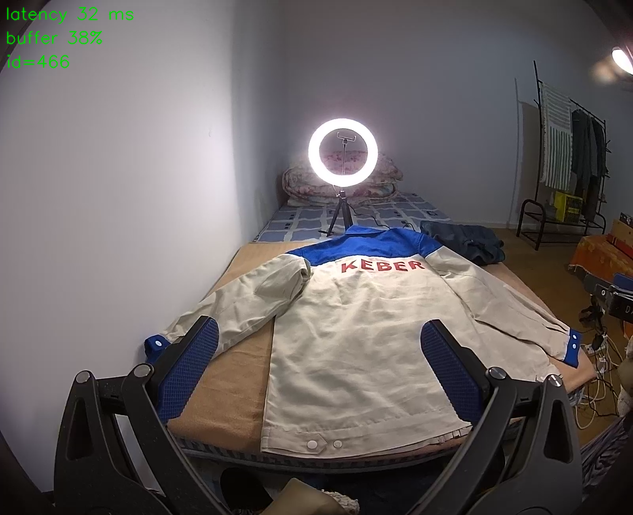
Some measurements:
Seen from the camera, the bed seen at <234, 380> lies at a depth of 363 mm.
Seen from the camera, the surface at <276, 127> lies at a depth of 1372 mm.
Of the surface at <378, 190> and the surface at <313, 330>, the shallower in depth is the surface at <313, 330>.
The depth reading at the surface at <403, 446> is 239 mm.
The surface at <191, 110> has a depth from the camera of 500 mm.
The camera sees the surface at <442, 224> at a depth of 807 mm.
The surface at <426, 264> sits 700 mm from the camera.
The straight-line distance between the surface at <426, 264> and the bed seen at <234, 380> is 616 mm.
